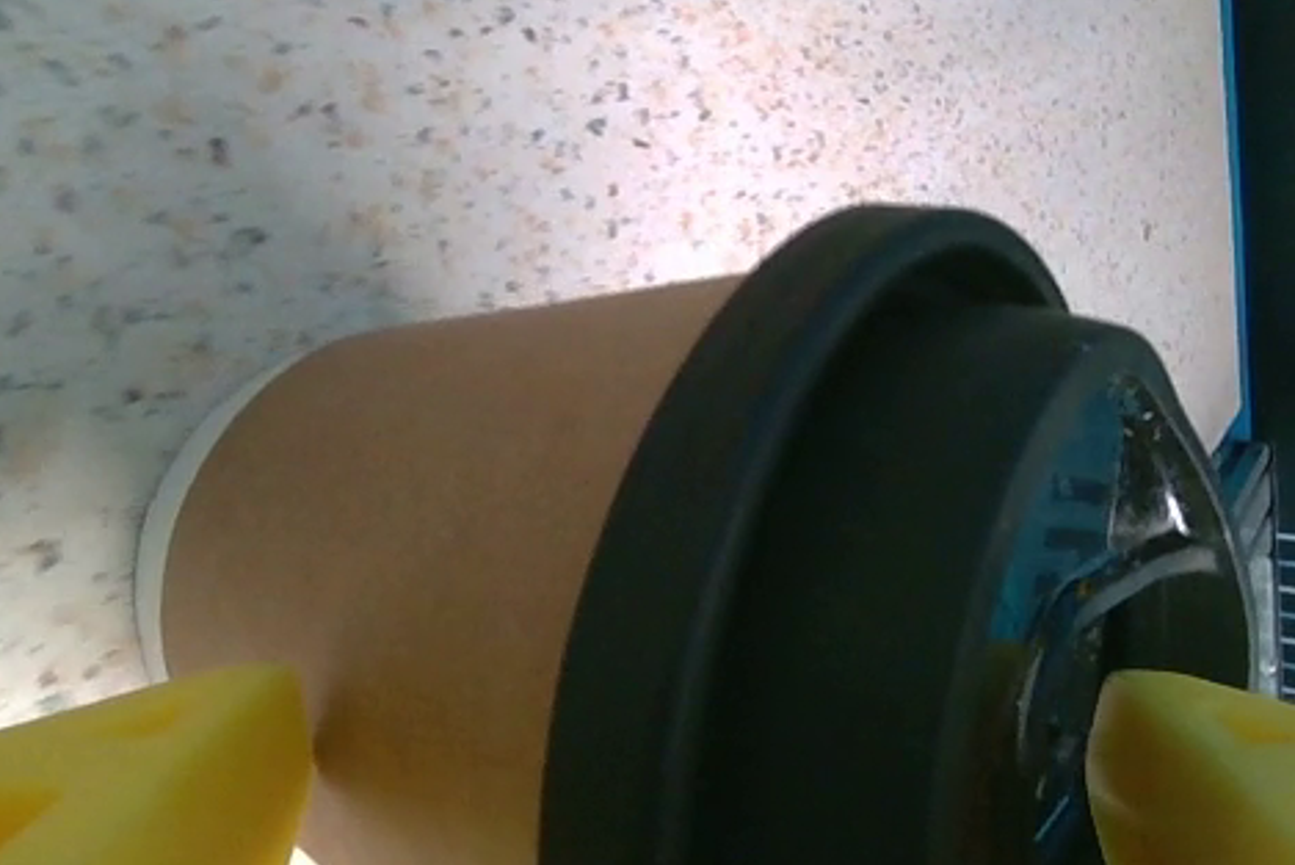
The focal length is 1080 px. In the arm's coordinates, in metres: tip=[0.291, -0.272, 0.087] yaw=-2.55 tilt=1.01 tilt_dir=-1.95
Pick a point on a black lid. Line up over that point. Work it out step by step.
Black lid: pixel (918, 507)
Where the gripper would land: (696, 722)
Error right in the image: about -0.012 m, ignoring height (the point only appears right of the landing spot because of the viewpoint)
Error up in the image: about 0.022 m
Image right, in the arm's axes = (cos(yaw), sin(yaw)) = (cos(-2.55), sin(-2.55)) = (-0.830, -0.558)
Image up, in the arm's axes = (-sin(yaw), cos(yaw)) = (0.558, -0.830)
Move = error right * image right + error up * image up = -0.012 * (-0.830, -0.558) + 0.022 * (0.558, -0.830) = (0.022, -0.012) m
Goal = tip + move = (0.291, -0.272) + (0.022, -0.012) = (0.313, -0.284) m
Distance to move = sqrt(0.022^2 + (-0.012)^2) = 0.025 m
Lined up already (within 0.02 m)? 0.025 >= 0.02, so no
